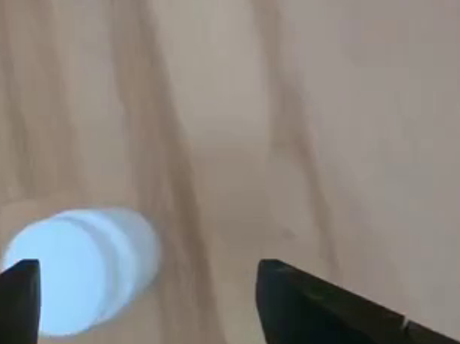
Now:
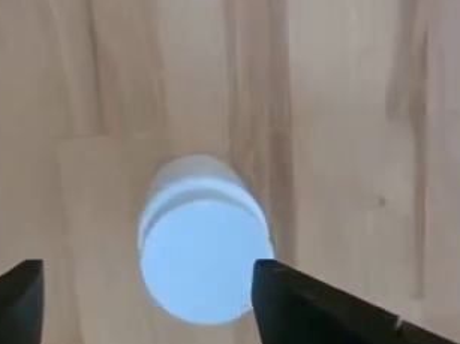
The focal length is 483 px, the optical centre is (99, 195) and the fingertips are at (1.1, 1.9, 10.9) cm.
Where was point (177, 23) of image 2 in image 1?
[82, 101]
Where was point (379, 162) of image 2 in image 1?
[278, 194]
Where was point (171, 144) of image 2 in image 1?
[88, 199]
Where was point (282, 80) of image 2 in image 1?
[175, 136]
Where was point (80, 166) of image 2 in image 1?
[15, 227]
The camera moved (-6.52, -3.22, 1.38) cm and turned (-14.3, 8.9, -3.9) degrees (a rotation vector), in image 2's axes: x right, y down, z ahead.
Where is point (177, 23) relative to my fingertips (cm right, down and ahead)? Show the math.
In image 1: (82, 101)
Lens distortion: small
Corrected for the turn = (82, 101) rotated by (14.3, -8.9, 3.9) degrees = (12, -40)
Disparity in x = 12 - 177 = -165 px
Pixels from centre = 12 - 99 = -87 px
Depth = (focal length * move right - pixels from centre * move ahead) / disparity = (483 * (-6.52) - (-87) * 1.38) / (-165) = (-3149.16 - (-120.06)) / (-165) = -3029.1 / (-165) = 18.4 cm
Right of the camera = (x - centre x) * depth / focal length = (177 - 99) * 18.4 / 483 = 3.0 cm
Down from the camera = (y - centre y) * depth / focal length = (23 - 195) * 18.4 / 483 = -6.6 cm
From the fingertips = (right, down, depth) - fingertips = (3.0, -6.6, 18.4) - (1.1, 1.9, 10.9) = (1.9, -8.5, 7.5) cm
Between the fingers? no
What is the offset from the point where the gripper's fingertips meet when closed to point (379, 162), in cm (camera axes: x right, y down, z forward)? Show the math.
In image 1: (278, 194)
Lens distortion: small
Corrected for the turn = (278, 194) rotated by (14.3, -8.9, 3.9) degrees = (204, 83)
Disparity in x = 204 - 379 = -175 px
Pixels from centre = 204 - 99 = 105 px
Depth = (focal length * move right - pixels from centre * move ahead) / disparity = (483 * (-6.52) - 105 * 1.38) / (-175) = (-3149.16 - 144.9) / (-175) = -3294.06 / (-175) = 18.8 cm
Right of the camera = (x - centre x) * depth / focal length = (379 - 99) * 18.8 / 483 = 10.9 cm
Down from the camera = (y - centre y) * depth / focal length = (162 - 195) * 18.8 / 483 = -1.3 cm
From the fingertips = (right, down, depth) - fingertips = (10.9, -1.3, 18.8) - (1.1, 1.9, 10.9) = (9.8, -3.2, 7.9) cm
Between the fingers? no
